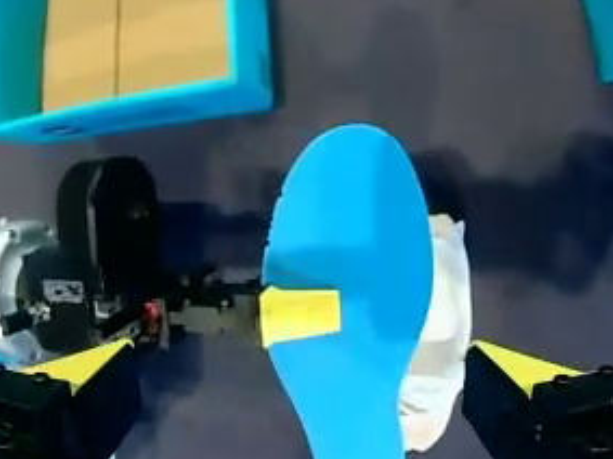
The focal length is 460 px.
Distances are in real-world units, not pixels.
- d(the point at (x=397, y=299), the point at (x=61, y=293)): 7.0 inches
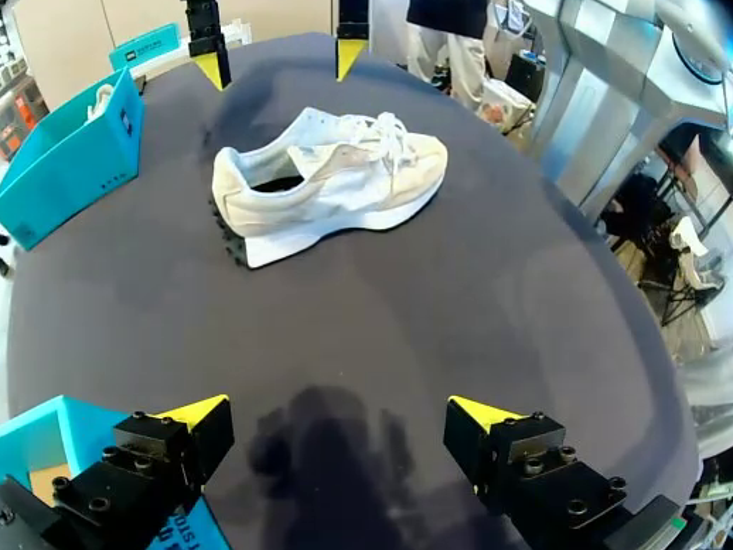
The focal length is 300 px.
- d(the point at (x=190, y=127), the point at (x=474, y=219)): 20.6 inches
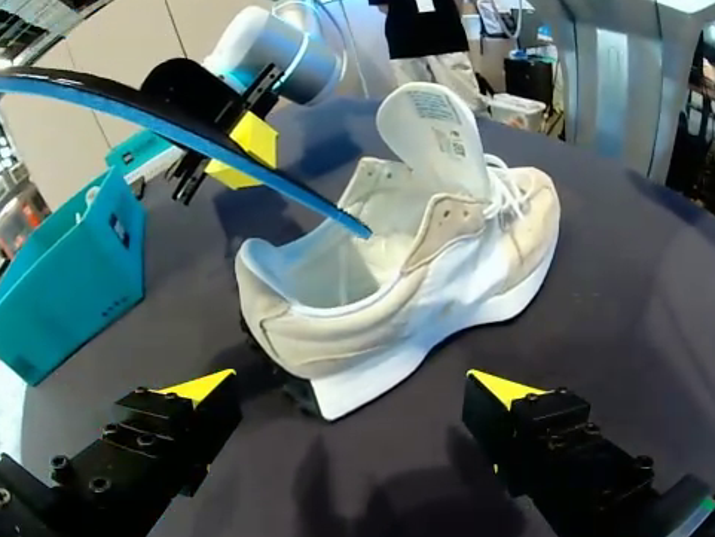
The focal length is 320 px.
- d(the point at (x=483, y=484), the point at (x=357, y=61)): 90.9 inches
